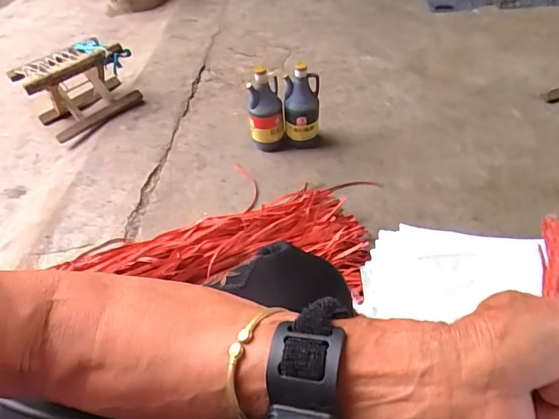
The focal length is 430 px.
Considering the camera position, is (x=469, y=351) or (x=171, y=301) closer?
(x=469, y=351)

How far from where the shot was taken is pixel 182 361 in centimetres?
21.4

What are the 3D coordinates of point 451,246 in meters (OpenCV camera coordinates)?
(0.180, 0.039, 0.453)

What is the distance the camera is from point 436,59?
4.964 feet

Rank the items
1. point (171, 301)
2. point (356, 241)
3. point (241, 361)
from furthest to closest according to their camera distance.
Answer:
point (356, 241) → point (171, 301) → point (241, 361)

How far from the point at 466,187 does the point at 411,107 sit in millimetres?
321

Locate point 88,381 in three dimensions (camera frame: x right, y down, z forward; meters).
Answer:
(-0.098, 0.089, 0.223)

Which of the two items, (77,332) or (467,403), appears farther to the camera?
(77,332)

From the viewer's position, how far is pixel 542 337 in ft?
0.632

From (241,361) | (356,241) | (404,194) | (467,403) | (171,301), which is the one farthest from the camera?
(404,194)

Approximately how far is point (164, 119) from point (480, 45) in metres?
1.148

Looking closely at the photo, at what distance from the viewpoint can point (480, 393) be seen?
7.27 inches

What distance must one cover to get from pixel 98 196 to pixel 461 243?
0.832m

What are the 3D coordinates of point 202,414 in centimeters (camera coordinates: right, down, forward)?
(-3.9, 10.4, 21.9)

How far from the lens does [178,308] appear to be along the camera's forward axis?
234 mm

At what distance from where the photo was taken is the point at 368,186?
3.216 feet

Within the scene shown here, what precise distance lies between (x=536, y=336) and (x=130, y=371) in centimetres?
19.3

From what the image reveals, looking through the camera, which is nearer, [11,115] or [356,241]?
[356,241]

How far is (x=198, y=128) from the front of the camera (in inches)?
46.63

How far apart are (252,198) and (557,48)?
1313 millimetres

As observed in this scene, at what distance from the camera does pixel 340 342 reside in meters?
0.203

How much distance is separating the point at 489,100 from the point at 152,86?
39.45 inches

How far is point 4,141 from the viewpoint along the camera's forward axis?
1.365 metres
